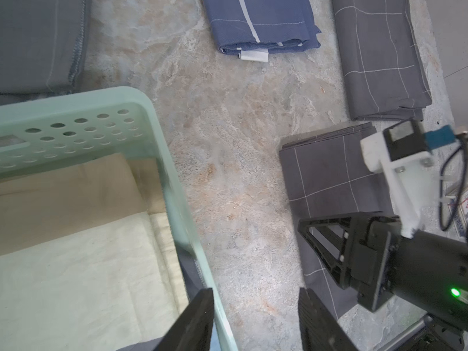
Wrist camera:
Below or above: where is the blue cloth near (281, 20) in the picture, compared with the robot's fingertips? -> above
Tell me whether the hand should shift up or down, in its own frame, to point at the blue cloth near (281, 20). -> up
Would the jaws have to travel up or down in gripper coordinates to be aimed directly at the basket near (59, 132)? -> up
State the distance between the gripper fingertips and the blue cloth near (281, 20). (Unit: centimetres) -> 32.4
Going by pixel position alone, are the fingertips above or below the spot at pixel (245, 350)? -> above
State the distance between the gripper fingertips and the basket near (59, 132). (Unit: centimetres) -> 18.4
